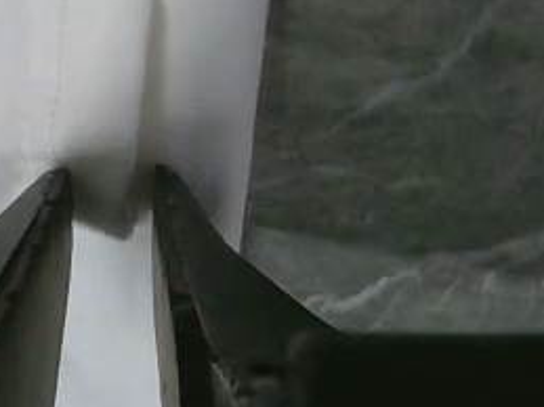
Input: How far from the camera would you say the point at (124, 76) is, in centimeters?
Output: 13.4 cm
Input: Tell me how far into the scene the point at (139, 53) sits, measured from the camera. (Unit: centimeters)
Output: 13.1 cm
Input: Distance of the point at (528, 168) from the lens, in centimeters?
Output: 13.6 cm
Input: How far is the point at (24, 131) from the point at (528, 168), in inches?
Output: 3.3 in
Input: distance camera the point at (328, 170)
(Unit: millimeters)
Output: 143 mm
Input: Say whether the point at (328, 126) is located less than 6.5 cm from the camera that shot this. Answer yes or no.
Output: No
